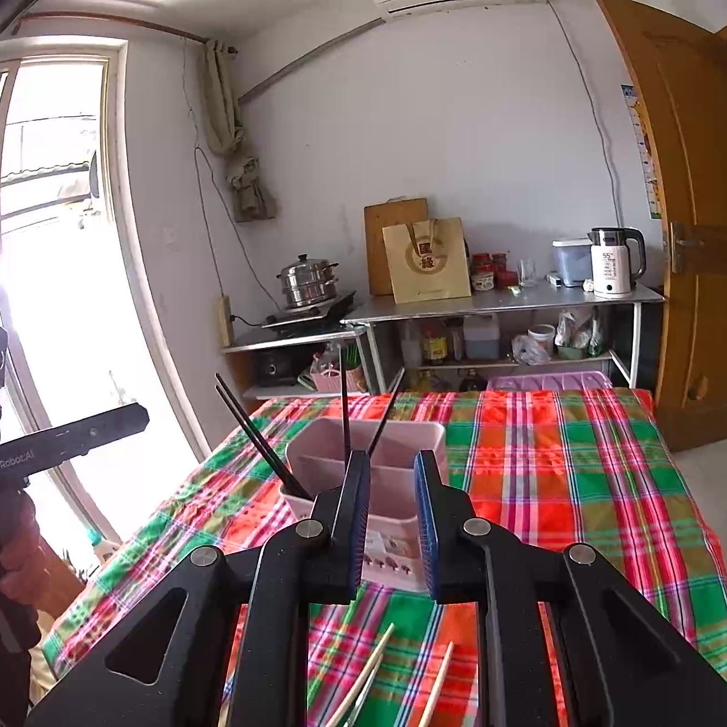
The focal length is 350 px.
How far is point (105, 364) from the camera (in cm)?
128.0
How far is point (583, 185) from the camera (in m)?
1.180
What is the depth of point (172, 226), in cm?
116.9
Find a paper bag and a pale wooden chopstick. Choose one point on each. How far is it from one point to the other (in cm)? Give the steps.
Paper bag: pixel (426, 253), depth ≈ 127.2 cm
Pale wooden chopstick: pixel (374, 660), depth ≈ 22.2 cm
Offset across the image ≈ 73.5 cm
Depth offset = 127.2 - 22.2 = 105.0 cm
Straight-line distance = sqrt(offset across the image^2 + depth offset^2) = sqrt(73.5^2 + 105.0^2) = 128.2 cm
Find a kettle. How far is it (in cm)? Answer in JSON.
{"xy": [610, 253], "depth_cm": 90.8}
